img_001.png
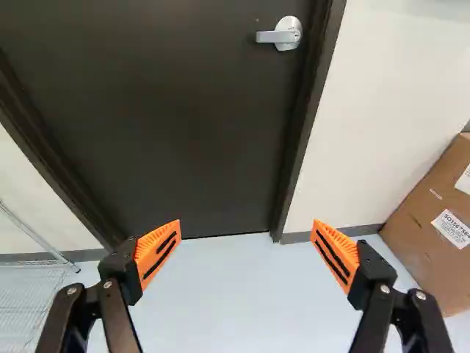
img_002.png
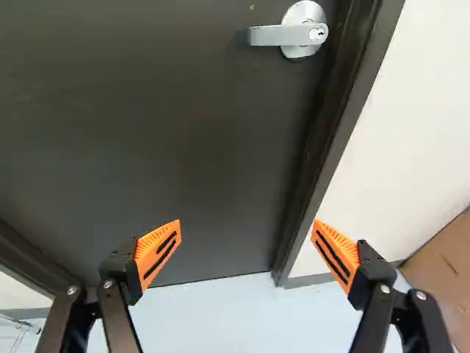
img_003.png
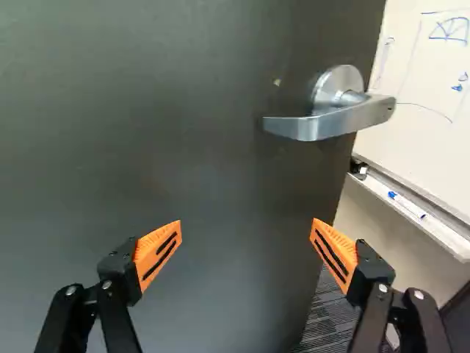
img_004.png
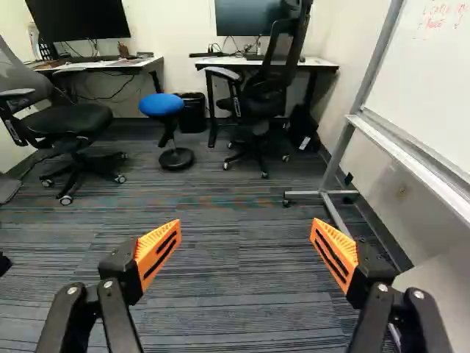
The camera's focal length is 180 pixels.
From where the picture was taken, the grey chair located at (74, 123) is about 110.3 centimeters away.
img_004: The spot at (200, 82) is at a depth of 203.5 centimeters.
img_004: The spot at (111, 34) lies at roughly 157.2 centimeters from the camera.
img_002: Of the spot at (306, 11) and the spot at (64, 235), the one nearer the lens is the spot at (306, 11).
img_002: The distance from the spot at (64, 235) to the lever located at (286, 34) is 83.4 centimeters.
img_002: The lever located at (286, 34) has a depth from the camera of 27.7 centimeters.
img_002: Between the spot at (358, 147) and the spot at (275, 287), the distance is 79.0 centimeters.
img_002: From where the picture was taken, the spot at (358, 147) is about 42.3 centimeters away.
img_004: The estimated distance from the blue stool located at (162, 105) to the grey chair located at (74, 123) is 55.7 centimeters.
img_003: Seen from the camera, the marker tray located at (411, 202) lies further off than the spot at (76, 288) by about 45.5 centimeters.
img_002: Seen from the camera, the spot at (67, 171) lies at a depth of 43.0 centimeters.
